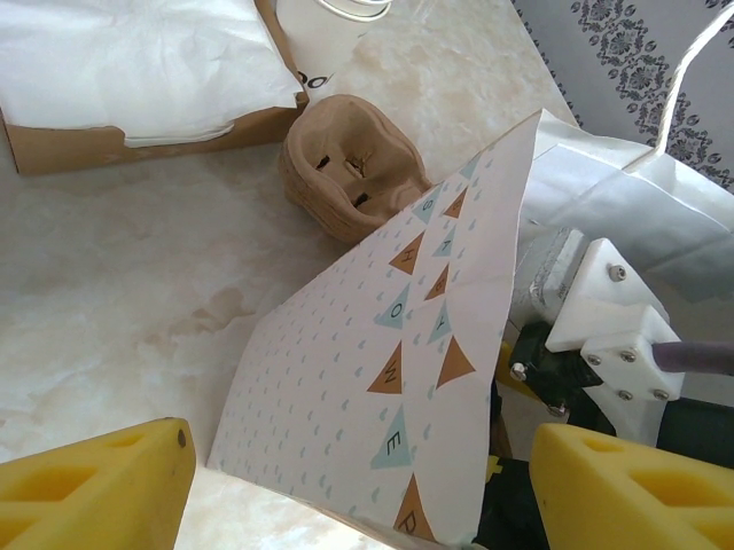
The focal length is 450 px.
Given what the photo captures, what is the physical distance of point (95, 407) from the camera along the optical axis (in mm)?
281

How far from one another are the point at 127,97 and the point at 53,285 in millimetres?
135

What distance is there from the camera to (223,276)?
344mm

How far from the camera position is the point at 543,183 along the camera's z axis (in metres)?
0.165

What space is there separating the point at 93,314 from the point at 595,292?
29.5 centimetres

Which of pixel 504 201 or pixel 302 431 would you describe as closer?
pixel 504 201

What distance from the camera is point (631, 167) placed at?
0.511 ft

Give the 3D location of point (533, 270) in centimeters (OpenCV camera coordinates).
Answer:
(5.7, -0.3, 14.7)

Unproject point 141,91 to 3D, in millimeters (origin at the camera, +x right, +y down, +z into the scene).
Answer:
(-152, -131, 311)

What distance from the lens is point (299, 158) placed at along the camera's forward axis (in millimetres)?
322

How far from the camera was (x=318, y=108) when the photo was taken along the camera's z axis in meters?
0.344

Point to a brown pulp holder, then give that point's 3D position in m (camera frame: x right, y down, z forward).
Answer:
(349, 165), at (-0.009, -0.098, 0.391)

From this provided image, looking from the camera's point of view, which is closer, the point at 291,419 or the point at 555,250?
the point at 555,250

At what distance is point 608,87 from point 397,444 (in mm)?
757

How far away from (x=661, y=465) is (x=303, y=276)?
32.1cm

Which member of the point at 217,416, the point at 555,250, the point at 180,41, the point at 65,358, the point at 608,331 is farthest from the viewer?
the point at 180,41

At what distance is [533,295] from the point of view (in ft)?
0.443

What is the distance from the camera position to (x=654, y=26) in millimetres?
614
